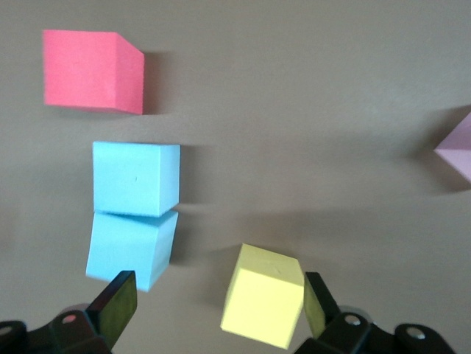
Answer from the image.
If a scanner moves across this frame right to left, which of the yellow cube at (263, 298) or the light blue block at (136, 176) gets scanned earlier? the yellow cube
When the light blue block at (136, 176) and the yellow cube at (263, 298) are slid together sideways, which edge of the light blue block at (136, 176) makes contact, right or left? right
